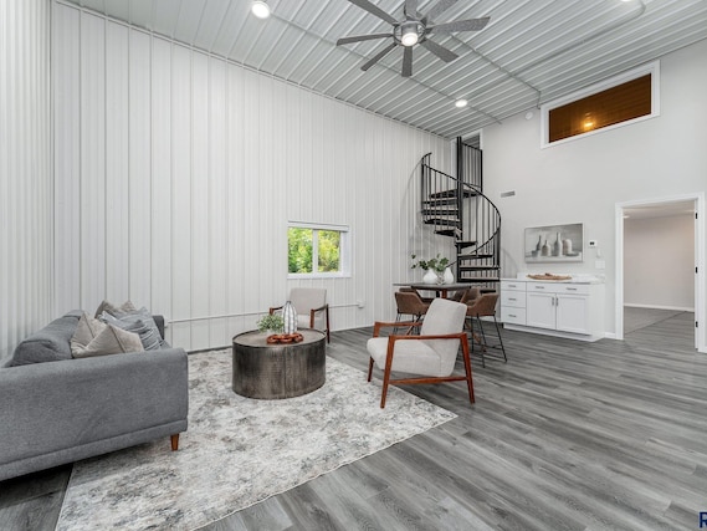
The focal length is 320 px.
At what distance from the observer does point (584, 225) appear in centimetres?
575

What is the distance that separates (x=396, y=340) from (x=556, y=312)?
161 inches

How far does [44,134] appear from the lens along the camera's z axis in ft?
11.1

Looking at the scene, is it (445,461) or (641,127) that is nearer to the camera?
(445,461)

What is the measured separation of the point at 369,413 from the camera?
2.71 metres

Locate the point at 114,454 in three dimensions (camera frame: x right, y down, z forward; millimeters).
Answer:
(-1572, 1244, 2130)

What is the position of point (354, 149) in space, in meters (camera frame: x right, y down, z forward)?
(0.03, -2.27, 6.29)

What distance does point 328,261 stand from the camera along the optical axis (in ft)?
20.2

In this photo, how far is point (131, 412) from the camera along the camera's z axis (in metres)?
1.96

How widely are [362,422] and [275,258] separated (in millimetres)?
3355

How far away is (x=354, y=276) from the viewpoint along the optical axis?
6297 mm

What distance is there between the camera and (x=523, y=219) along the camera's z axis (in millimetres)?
6659

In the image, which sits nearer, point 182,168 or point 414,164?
point 182,168

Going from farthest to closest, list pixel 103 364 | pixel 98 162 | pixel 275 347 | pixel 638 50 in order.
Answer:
pixel 638 50
pixel 98 162
pixel 275 347
pixel 103 364

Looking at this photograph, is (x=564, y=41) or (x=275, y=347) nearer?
(x=275, y=347)

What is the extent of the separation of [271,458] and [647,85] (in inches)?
286

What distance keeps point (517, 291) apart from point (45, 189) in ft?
23.1

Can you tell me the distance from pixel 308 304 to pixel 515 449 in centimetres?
352

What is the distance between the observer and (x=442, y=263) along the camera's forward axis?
5.38 metres

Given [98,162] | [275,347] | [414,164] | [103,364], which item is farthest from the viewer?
[414,164]

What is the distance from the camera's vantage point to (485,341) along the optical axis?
4972mm

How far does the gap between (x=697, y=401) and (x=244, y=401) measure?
4163 millimetres

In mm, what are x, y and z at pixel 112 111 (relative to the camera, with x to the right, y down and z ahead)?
(-2992, -1915, 4010)
